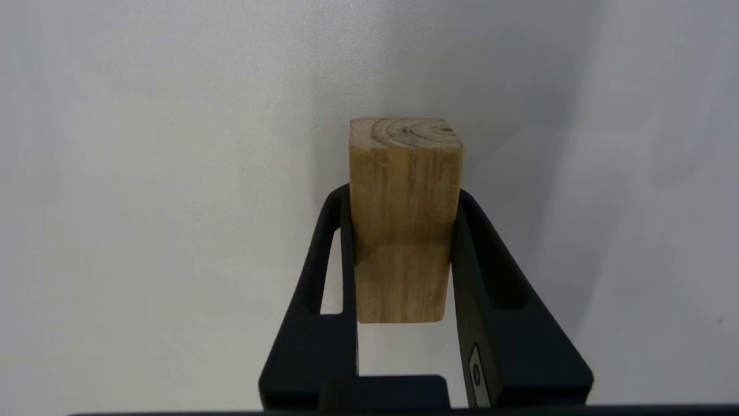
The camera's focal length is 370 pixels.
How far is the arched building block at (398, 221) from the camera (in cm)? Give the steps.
Actual size ≈ 2.8 cm
Opposite edges: (352, 221), (454, 221)
Size in the image = 454 - 352 = 102 px
Distance = focal length · actual size / size in the image = 370 · 2.8 / 102 = 10.2 cm
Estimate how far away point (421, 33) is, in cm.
11.3
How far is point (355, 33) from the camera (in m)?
0.114
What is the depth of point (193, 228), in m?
0.148
